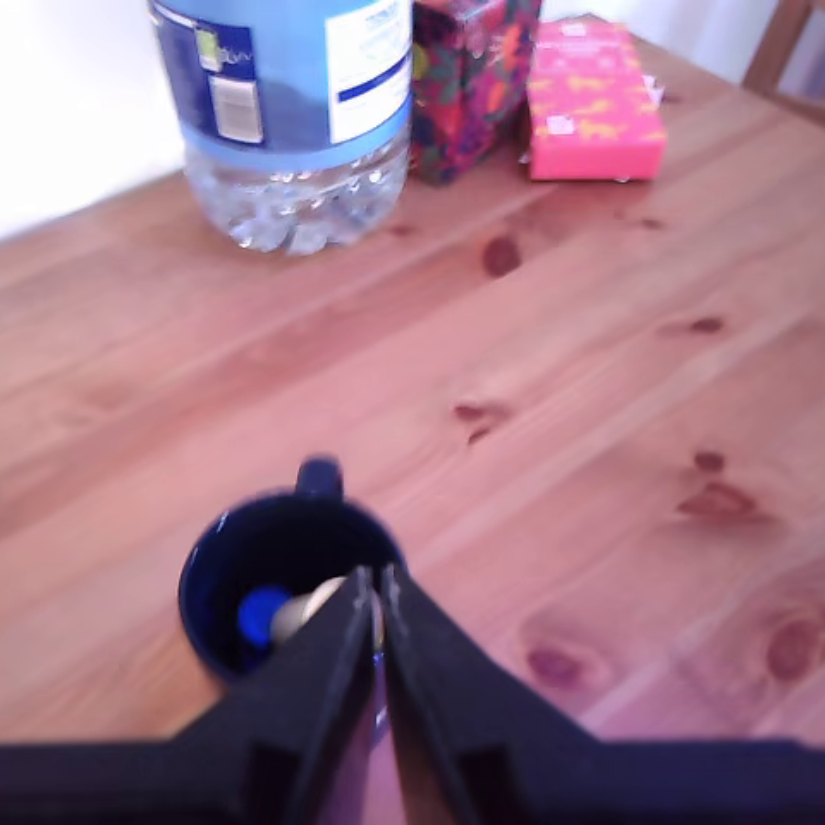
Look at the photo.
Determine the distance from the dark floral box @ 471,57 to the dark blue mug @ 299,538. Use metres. ~0.354 metres
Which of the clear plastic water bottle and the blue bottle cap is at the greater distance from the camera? the clear plastic water bottle
